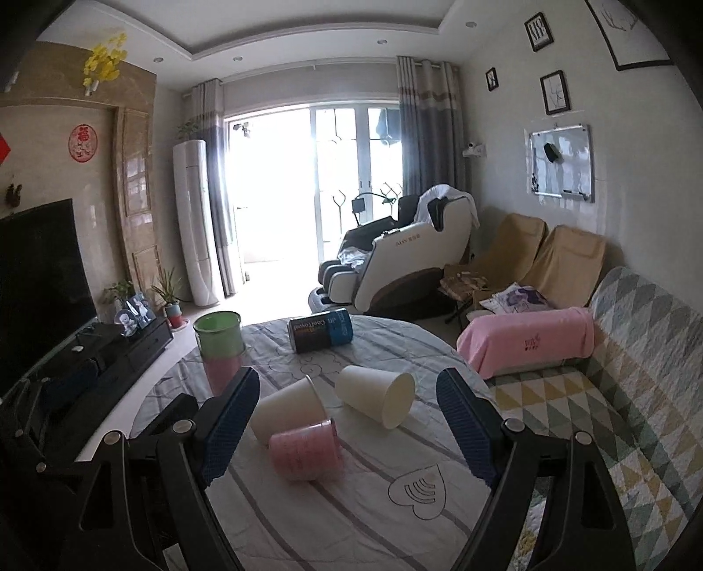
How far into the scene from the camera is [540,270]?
1.265m

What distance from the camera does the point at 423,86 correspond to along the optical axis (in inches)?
80.13

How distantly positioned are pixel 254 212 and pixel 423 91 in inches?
93.32

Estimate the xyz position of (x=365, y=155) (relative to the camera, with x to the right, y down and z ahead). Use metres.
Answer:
(0.201, -1.542, 2.582)

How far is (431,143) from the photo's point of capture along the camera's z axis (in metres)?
2.258

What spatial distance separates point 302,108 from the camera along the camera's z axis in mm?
2317

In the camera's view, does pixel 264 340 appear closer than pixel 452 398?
No

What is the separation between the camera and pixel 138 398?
122.7cm

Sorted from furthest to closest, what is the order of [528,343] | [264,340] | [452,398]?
[528,343]
[264,340]
[452,398]

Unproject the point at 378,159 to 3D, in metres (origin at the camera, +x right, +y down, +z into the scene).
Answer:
(0.348, -1.512, 2.609)

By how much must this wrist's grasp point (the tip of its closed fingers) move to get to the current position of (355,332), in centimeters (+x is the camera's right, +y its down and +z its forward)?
(1.7, 2.6, 40.6)

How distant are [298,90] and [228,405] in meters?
3.045

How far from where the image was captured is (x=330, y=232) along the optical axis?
2907mm

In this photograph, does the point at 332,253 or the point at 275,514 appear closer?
the point at 275,514

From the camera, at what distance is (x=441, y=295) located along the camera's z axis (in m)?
2.003

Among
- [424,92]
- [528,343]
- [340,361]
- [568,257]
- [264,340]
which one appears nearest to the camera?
[340,361]

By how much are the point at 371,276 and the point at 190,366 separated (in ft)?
4.705

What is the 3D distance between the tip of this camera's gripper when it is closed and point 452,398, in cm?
5.4

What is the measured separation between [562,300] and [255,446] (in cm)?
142.5

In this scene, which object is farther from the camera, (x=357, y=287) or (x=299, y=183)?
(x=299, y=183)

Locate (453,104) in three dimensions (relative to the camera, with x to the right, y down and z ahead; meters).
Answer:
(1.092, -2.012, 2.072)

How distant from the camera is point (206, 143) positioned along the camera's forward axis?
219.6 centimetres

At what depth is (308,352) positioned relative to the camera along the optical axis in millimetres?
477

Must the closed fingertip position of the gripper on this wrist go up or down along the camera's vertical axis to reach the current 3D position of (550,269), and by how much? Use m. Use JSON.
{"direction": "up", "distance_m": 0.208}

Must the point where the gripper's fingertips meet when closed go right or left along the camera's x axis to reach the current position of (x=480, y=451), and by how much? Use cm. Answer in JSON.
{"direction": "right", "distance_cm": 4.1}

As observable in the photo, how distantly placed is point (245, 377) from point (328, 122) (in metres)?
3.051

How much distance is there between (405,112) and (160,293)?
112.64 inches
